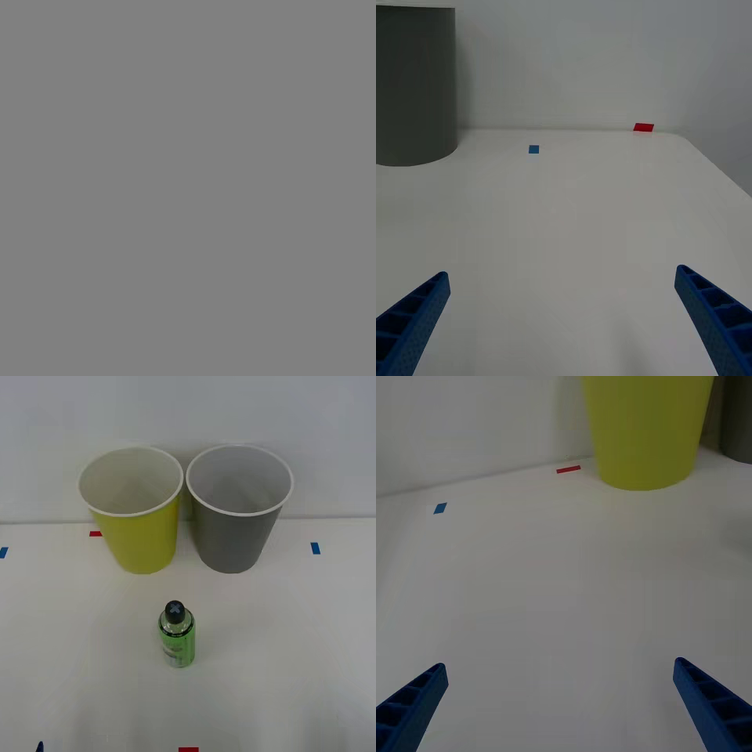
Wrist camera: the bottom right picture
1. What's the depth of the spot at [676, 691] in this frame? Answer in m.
roughly 0.243 meters
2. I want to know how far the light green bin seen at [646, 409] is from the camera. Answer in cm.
roughly 41.0 centimeters
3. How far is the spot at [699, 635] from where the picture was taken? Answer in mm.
roughly 278 millimeters
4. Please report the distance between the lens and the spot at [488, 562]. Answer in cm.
roughly 41.6 centimeters
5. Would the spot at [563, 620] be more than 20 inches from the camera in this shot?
nope
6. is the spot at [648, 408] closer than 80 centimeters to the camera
yep
